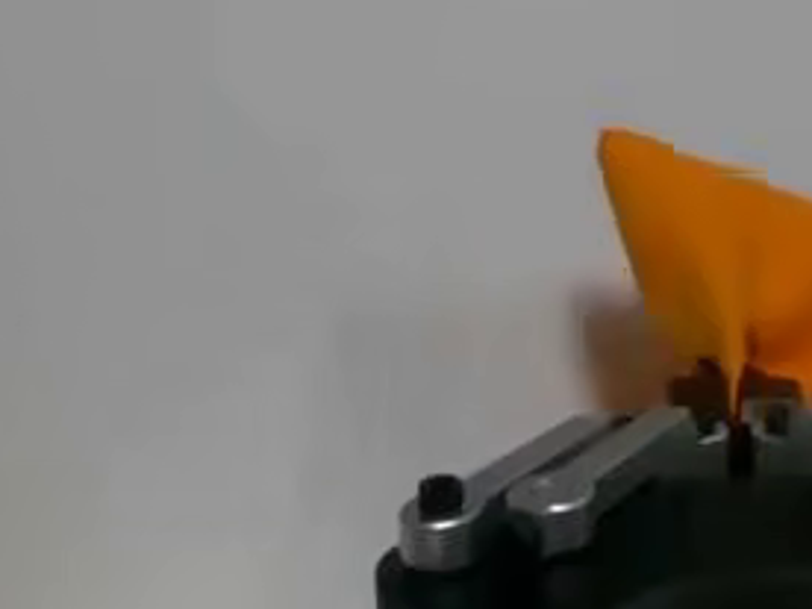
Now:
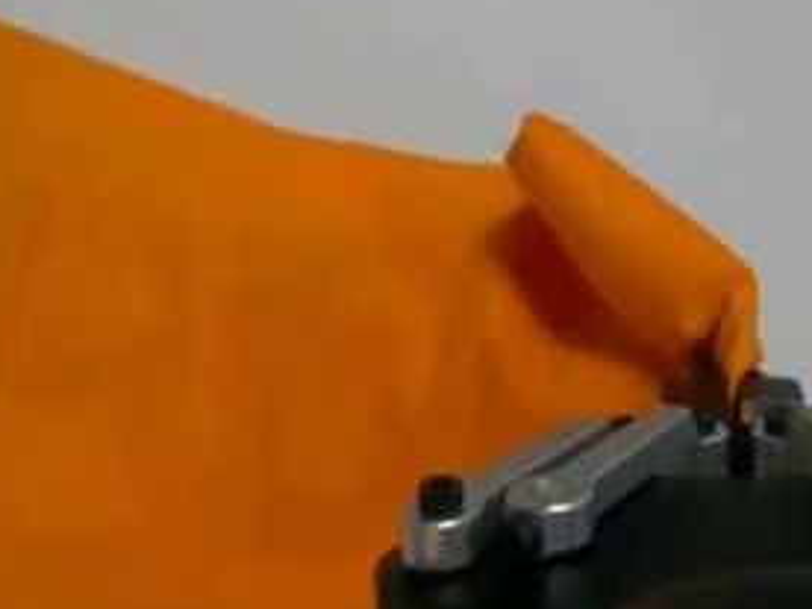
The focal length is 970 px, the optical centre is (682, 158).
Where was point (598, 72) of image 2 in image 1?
out of view
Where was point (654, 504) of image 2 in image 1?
on the gripper
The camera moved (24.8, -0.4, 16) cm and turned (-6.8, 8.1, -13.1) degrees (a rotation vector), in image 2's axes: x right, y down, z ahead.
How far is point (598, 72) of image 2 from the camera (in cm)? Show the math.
Same point in image 1: out of view, so can't triangulate
Estimated depth ≈ 40.7 cm
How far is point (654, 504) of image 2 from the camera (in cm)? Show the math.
Same point in image 1: it moves with the camera, so can't triangulate
Estimated depth ≈ 17.6 cm
